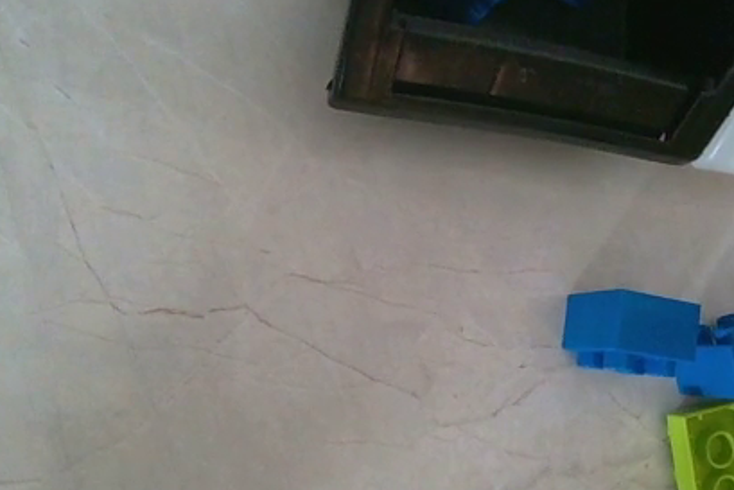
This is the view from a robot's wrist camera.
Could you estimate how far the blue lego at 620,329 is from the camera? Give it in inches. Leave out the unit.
8.4
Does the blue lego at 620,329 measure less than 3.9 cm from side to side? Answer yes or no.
Yes.
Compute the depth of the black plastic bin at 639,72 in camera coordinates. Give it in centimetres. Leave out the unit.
20.3
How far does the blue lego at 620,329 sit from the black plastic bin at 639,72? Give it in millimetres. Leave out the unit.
75
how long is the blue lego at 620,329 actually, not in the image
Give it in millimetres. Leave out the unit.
42
